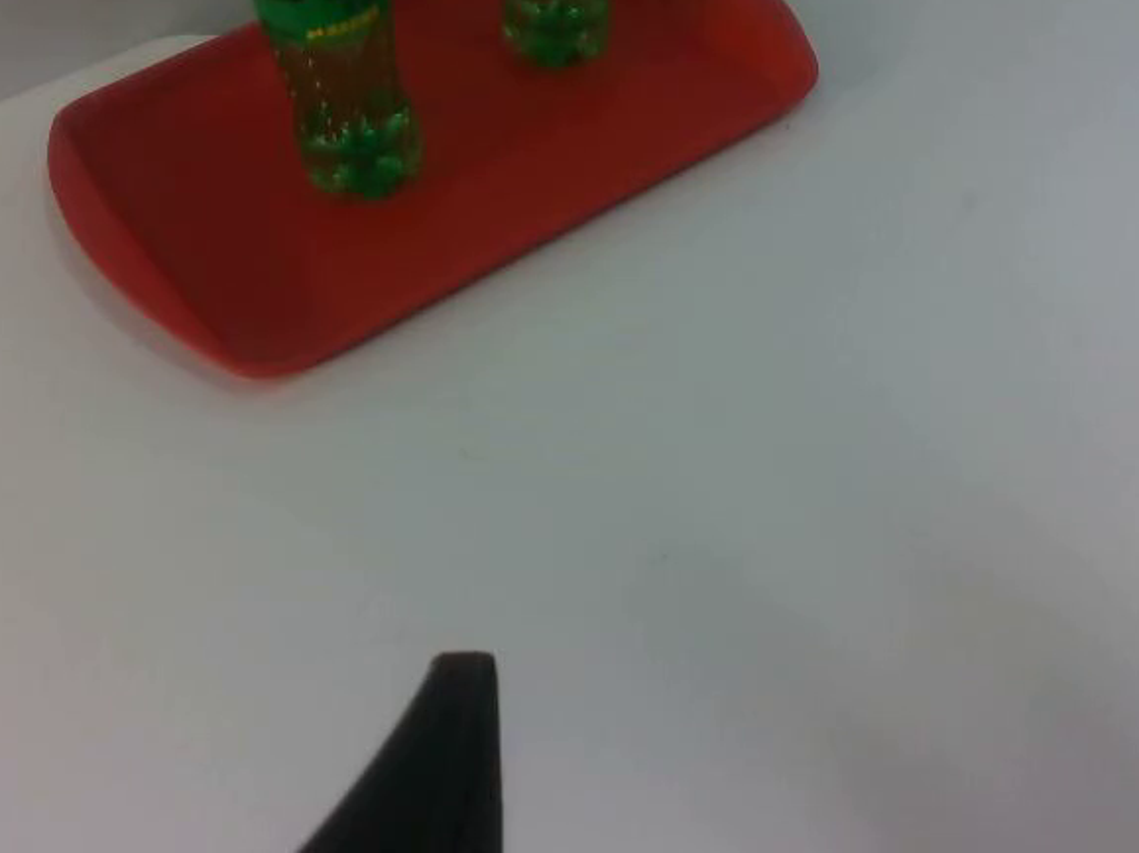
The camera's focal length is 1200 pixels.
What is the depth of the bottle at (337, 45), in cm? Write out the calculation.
Physical size: about 5.4 cm
Edge pixels: (276, 59), (391, 34)
Size in pixels = sqrt((391 - 276)^2 + (59 - 34)^2) = 118 px
Depth = focal length * physical size / size in pixels = 1200 * 5.4 / 118 = 54.9 cm
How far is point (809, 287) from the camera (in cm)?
55.0
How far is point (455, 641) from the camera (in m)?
0.45
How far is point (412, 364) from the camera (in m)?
0.54
